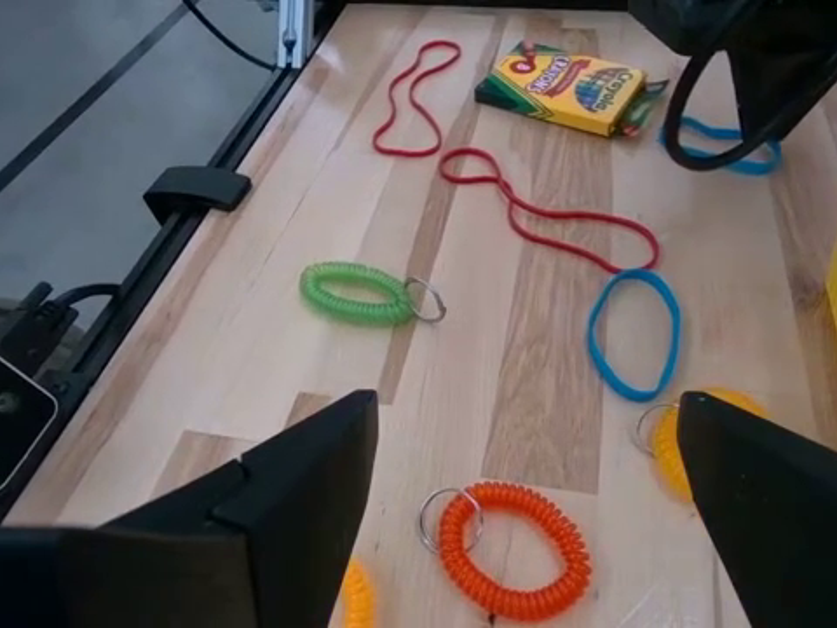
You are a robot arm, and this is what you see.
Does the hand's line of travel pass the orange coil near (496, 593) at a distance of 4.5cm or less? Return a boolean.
false

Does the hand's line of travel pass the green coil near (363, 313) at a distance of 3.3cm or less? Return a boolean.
false

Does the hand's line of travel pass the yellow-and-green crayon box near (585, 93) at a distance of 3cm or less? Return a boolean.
false

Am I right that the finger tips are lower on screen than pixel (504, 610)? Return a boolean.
false

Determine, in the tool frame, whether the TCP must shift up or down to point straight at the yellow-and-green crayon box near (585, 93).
up

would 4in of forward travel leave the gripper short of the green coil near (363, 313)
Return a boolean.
true

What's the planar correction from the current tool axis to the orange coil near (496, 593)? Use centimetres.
left by 0.3cm, then down by 10.2cm

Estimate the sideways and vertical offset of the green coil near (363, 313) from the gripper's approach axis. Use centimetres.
left by 6.4cm, then down by 3.9cm

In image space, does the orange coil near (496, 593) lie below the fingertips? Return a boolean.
true

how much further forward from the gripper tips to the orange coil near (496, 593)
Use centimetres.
5.3cm

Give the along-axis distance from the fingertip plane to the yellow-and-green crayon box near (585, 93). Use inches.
11.7in

